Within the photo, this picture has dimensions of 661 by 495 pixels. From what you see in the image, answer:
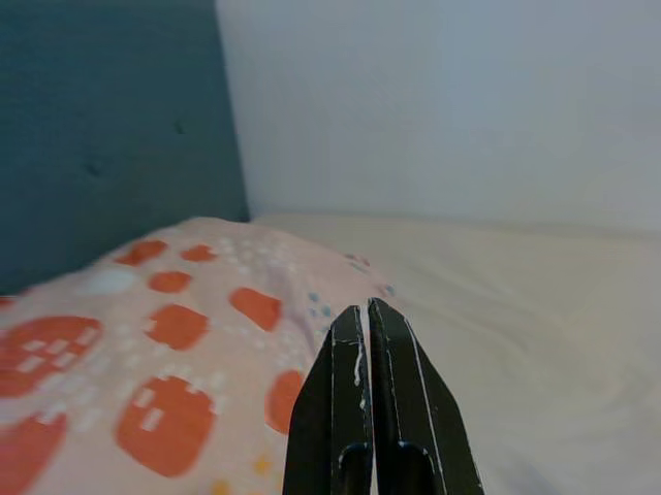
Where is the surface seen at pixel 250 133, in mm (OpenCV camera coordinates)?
(-188, -256, 940)

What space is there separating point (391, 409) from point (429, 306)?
2.114 feet

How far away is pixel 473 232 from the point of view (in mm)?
900

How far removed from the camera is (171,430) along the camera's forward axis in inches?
11.52

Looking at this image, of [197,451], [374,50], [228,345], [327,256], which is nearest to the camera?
[197,451]

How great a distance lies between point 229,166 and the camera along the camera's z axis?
0.91 m

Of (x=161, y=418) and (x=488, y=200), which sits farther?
(x=488, y=200)

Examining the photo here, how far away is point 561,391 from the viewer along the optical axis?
1.724 feet

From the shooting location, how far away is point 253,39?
85.9 cm

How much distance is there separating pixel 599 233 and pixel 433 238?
0.36m

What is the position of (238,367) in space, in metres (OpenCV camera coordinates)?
(-0.083, 0.104, 0.361)

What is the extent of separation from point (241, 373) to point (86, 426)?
118 millimetres

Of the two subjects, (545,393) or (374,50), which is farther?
(374,50)

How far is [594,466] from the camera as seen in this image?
1.414 feet

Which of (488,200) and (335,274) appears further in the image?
(488,200)

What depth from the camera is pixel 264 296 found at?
458 millimetres

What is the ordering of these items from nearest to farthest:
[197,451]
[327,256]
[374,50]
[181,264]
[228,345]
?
[197,451], [228,345], [181,264], [327,256], [374,50]

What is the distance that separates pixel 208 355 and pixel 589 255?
76.5 centimetres

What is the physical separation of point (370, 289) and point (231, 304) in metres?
0.23

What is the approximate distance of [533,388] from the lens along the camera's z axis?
531mm

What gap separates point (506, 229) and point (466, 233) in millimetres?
92

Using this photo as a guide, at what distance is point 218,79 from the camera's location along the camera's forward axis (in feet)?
2.79

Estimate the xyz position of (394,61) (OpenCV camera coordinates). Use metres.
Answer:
(0.120, -0.372, 0.833)
